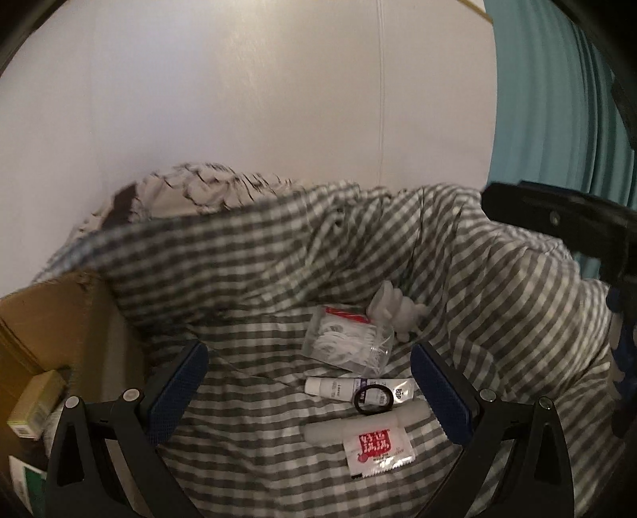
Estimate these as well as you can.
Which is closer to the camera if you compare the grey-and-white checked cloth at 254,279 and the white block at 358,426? the white block
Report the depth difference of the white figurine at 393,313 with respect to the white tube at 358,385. 4.1 centimetres
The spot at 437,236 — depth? 27.0 centimetres
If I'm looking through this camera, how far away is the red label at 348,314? 24.9 centimetres
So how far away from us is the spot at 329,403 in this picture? 22.1 centimetres
